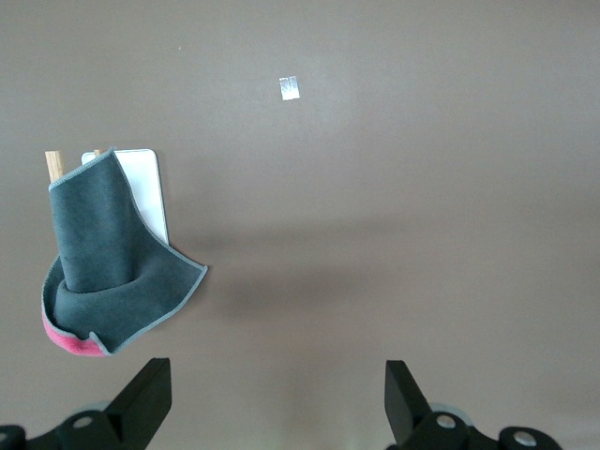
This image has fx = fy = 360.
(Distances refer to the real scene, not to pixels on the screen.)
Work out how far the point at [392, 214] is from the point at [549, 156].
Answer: Roughly 25.3 centimetres
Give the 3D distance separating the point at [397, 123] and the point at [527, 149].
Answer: Roughly 20.4 centimetres
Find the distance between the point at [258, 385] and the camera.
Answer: Roughly 61.4 centimetres
